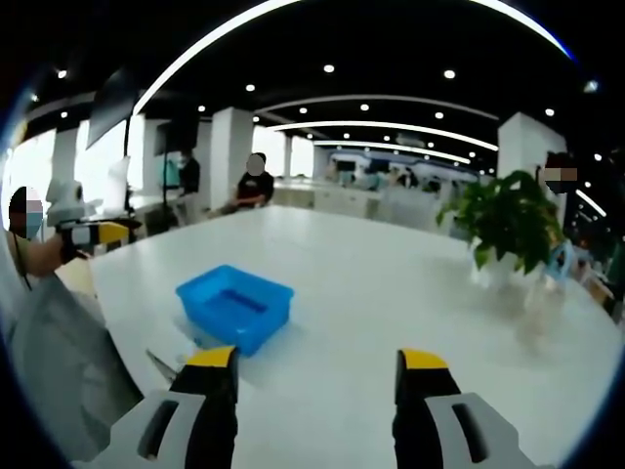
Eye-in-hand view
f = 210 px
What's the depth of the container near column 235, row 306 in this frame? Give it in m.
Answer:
0.340
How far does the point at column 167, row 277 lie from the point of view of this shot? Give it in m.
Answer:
0.400
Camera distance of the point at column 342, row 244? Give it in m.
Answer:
0.695
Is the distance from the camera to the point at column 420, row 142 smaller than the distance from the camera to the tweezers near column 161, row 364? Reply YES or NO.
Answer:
NO
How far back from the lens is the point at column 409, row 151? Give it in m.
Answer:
4.327
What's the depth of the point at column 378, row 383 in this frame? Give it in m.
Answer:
0.213
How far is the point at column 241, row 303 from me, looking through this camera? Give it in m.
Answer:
0.350
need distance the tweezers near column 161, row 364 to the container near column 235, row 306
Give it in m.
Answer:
0.173
